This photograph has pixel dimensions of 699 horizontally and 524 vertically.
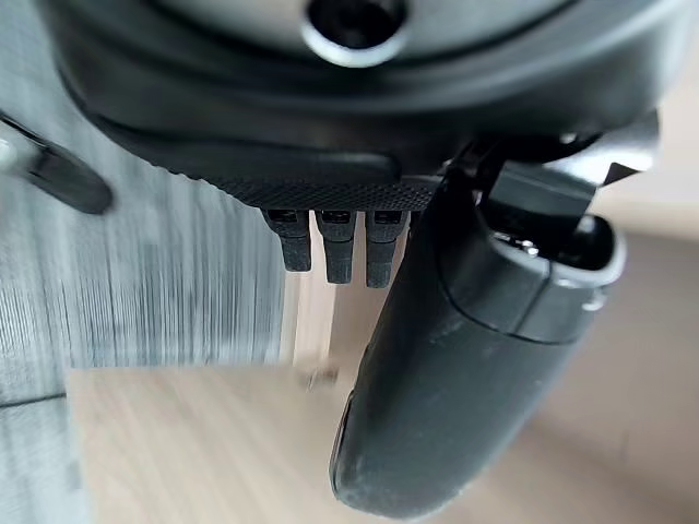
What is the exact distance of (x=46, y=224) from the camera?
510mm

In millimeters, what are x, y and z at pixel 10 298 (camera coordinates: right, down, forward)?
(-550, 36, 503)

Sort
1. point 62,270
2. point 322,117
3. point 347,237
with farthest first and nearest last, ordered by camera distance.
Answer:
point 62,270, point 347,237, point 322,117

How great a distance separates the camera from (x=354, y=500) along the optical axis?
0.09 meters

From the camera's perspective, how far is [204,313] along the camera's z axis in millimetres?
708

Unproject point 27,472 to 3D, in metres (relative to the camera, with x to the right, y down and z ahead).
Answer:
(-0.591, 0.344, 0.561)

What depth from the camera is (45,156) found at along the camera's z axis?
48.6 cm

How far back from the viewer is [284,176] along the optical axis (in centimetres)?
6.8

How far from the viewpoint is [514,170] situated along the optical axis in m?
0.05

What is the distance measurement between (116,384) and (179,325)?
151 mm

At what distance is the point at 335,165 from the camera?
2.47 inches

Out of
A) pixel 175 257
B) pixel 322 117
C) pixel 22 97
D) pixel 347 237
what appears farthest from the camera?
pixel 175 257

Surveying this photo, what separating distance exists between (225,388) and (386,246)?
0.62 m

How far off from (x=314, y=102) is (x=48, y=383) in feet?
2.52

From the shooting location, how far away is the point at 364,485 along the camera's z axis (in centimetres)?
8.7

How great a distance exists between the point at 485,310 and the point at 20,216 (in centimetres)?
69.4

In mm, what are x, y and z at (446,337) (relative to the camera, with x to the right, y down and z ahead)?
(15, 12, 62)

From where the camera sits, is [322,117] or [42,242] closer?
[322,117]

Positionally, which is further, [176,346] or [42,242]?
[176,346]

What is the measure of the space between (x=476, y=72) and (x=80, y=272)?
27.86 inches

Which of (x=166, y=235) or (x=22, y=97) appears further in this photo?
(x=166, y=235)

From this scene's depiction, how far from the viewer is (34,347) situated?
53.6cm
